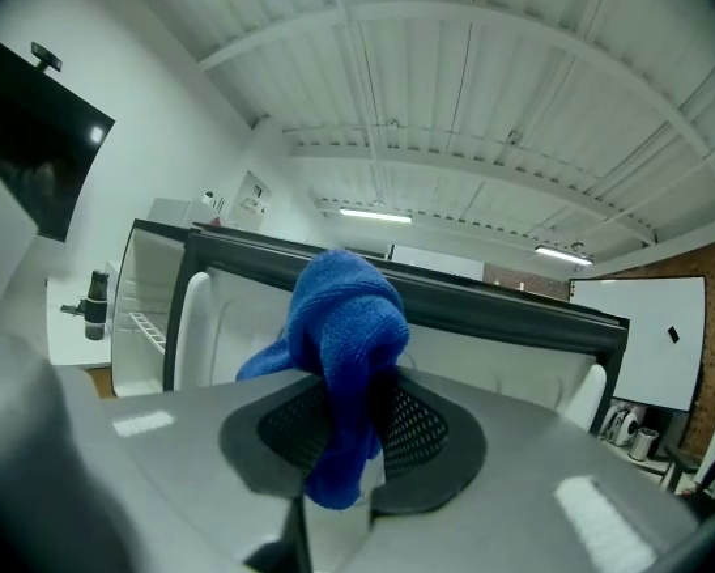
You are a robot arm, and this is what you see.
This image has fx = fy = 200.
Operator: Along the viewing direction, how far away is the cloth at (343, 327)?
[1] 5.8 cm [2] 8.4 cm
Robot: 2
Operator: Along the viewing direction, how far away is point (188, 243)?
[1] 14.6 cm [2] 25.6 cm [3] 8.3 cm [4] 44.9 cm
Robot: 1
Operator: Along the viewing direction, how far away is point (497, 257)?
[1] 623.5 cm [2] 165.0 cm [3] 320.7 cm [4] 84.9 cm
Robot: 3
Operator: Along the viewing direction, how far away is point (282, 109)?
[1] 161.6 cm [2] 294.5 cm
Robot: 1
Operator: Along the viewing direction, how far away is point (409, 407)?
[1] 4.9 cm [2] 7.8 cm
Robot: 2
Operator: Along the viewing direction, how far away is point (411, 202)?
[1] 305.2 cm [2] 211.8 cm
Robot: 1
